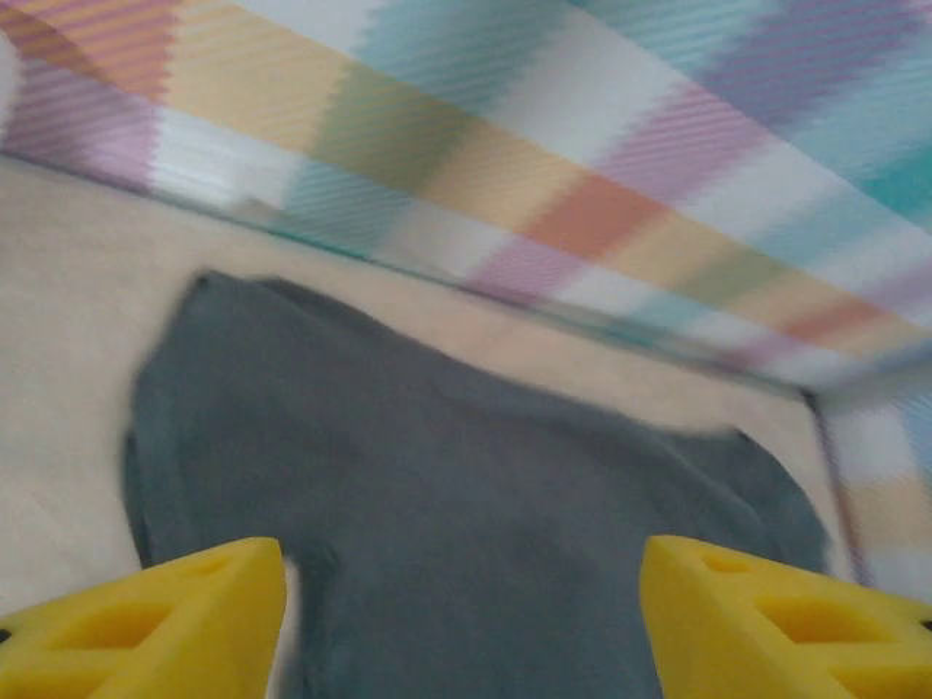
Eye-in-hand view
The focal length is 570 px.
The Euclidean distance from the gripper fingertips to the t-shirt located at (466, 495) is 36 cm.
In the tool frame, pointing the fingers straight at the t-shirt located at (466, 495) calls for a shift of 1 cm to the right and 22 cm down.
